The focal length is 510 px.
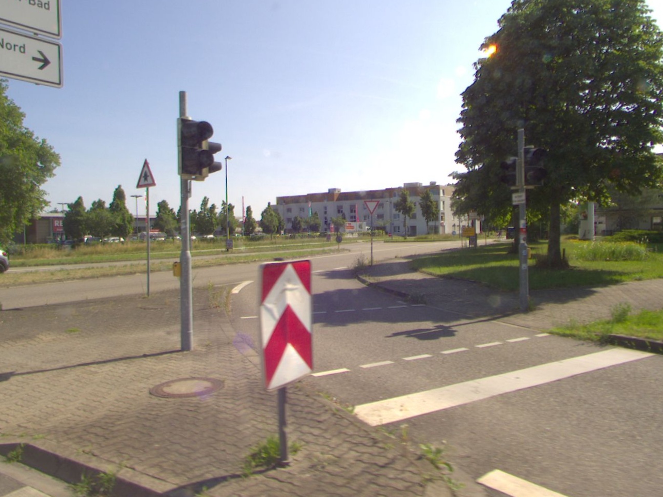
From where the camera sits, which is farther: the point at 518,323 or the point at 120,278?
the point at 120,278

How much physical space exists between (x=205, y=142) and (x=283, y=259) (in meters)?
25.1

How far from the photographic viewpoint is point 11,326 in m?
8.94

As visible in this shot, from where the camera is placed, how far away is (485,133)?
1734 cm

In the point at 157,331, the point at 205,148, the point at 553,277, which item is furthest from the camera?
the point at 553,277

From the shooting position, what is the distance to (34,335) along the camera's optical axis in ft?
26.6

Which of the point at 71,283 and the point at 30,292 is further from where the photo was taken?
the point at 71,283

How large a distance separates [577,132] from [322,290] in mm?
8892

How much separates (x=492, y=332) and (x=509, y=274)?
808 cm

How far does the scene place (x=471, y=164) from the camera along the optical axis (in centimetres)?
3042

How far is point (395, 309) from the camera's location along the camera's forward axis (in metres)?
11.4

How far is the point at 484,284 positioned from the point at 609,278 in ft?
10.7

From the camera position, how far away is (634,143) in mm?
14725

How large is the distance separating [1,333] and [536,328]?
355 inches

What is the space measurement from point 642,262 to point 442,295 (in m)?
11.9

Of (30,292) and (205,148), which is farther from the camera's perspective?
(30,292)

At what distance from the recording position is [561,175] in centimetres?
1504

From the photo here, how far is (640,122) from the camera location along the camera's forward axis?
1514 centimetres

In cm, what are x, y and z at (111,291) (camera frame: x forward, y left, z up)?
(1542, 676, -128)

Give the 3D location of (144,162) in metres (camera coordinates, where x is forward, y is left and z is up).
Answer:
(12.95, 4.85, 2.12)

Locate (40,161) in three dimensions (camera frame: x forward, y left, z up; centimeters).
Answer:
(4414, 2577, 738)

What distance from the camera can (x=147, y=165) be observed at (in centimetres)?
1320

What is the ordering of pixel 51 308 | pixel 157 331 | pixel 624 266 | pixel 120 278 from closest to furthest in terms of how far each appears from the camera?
pixel 157 331 < pixel 51 308 < pixel 624 266 < pixel 120 278
